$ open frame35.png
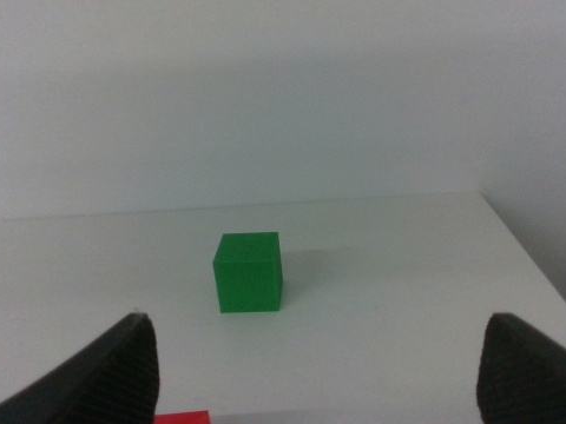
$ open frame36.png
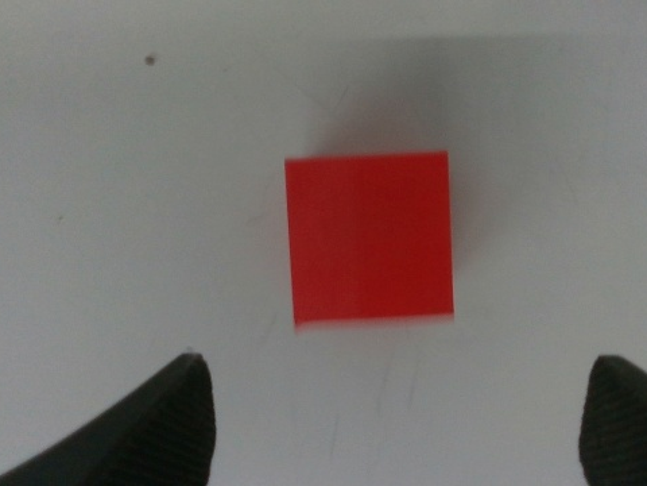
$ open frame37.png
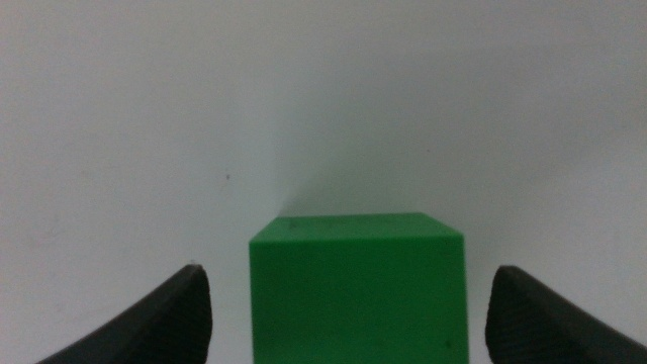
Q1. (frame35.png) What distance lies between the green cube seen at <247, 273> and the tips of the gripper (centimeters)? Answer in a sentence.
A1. Distance from the claw tips to the green cube seen at <247, 273> is estimated at 31.8 centimeters.

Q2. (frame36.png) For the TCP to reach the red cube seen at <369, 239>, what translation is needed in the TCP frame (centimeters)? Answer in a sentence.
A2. Using the gripper's own axes, the move from the fingertips to the red cube seen at <369, 239> is 0.4 centimeters left, 1.3 centimeters up and 6.4 centimeters forward.

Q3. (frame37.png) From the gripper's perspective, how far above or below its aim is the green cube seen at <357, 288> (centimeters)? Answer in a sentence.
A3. The TCP, moving up or down in the tool frame to center on the green cube seen at <357, 288>, needs to go 1.4 centimeters up.

